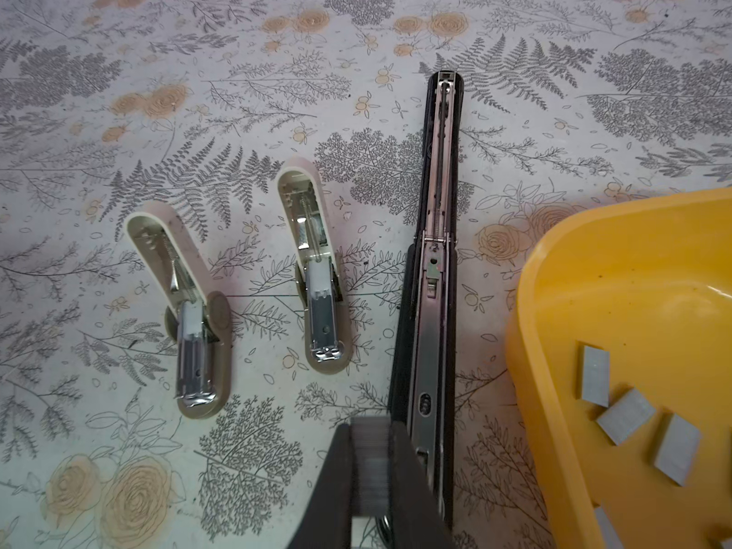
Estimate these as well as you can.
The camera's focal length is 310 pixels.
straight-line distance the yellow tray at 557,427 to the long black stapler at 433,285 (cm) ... 8.3
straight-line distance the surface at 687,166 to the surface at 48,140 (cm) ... 54.0
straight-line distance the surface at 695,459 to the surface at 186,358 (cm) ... 25.9
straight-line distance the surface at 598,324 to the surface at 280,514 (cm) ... 19.5
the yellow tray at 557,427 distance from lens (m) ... 0.101
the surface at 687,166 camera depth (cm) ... 21.0
